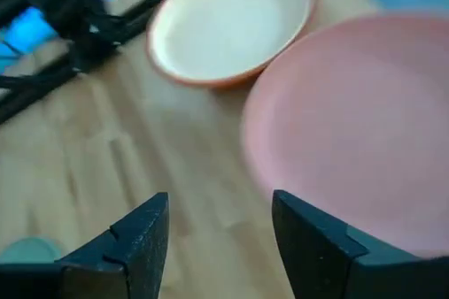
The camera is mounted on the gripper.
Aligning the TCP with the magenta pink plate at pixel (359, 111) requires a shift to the right.
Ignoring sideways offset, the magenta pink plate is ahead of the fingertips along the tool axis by 16.0 centimetres.
